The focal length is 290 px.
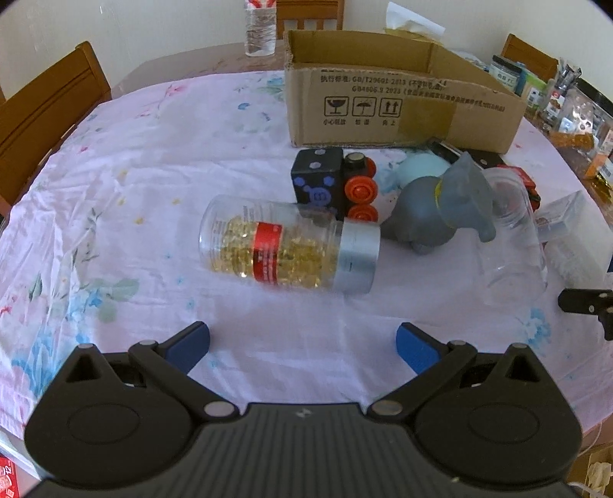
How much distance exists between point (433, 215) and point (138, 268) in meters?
0.192

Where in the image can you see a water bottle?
(260, 27)

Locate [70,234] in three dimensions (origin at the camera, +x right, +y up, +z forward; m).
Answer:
(-0.203, 0.020, 0.187)

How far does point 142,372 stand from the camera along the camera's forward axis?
7.5 centimetres

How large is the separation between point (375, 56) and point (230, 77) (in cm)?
23.3

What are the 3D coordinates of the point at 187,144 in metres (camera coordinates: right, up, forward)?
(-0.116, 0.114, 0.255)

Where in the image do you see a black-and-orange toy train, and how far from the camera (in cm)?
(337, 184), 15.9 cm

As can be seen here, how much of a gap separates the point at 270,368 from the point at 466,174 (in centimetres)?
14.5

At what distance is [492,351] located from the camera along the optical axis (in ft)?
0.461

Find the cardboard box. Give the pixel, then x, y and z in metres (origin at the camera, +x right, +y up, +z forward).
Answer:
(398,95), at (0.080, 0.136, 0.204)

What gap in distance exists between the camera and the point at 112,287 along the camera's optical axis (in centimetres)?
16.2

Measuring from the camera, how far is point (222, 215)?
0.473 feet

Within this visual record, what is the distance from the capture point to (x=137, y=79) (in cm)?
43.4

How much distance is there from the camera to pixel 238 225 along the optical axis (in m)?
0.141

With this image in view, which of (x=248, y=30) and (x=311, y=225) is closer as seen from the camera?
(x=311, y=225)

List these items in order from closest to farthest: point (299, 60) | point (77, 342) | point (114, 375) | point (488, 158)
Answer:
point (114, 375)
point (77, 342)
point (488, 158)
point (299, 60)

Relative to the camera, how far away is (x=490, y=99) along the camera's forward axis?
199 mm

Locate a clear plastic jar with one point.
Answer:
(513, 238)

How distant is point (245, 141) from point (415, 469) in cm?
27.4

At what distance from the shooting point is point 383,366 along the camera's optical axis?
0.459 feet

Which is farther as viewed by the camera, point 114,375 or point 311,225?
point 311,225

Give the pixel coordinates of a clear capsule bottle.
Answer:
(287,245)

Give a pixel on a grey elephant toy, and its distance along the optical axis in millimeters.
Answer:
[440, 211], 148 millimeters
